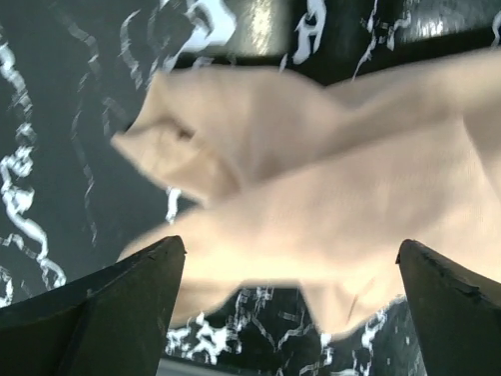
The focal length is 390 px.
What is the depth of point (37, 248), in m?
0.303
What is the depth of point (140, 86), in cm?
22.5
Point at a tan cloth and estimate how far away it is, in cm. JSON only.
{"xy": [476, 155], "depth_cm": 16.1}
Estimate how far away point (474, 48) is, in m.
0.193
